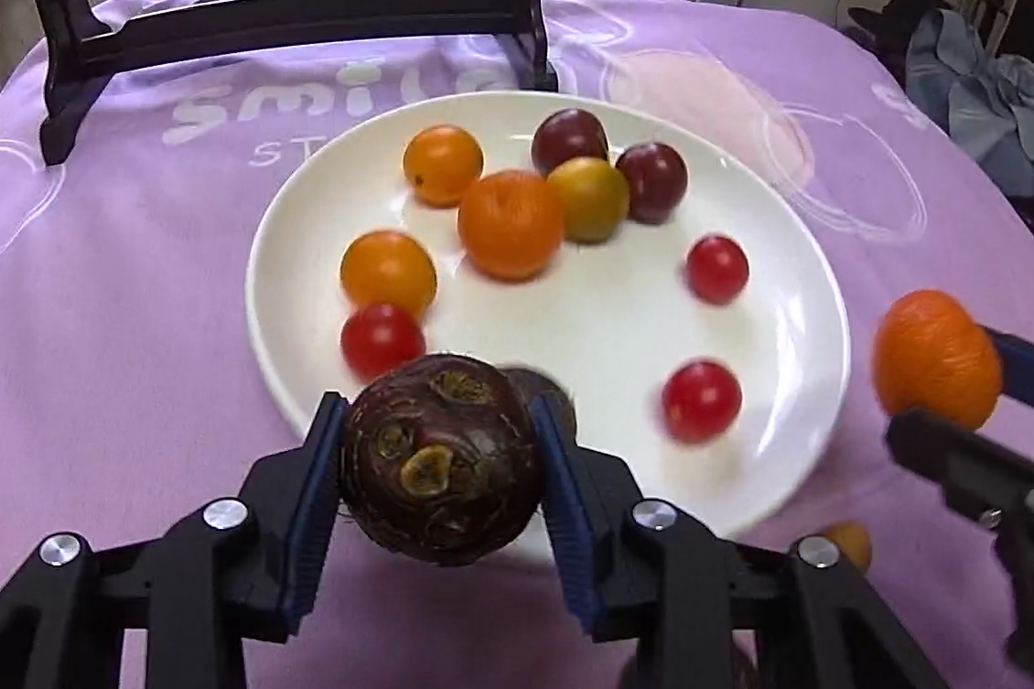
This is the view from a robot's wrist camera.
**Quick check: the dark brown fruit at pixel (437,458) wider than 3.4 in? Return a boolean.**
False

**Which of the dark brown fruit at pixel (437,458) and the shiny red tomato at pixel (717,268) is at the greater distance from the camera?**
The shiny red tomato

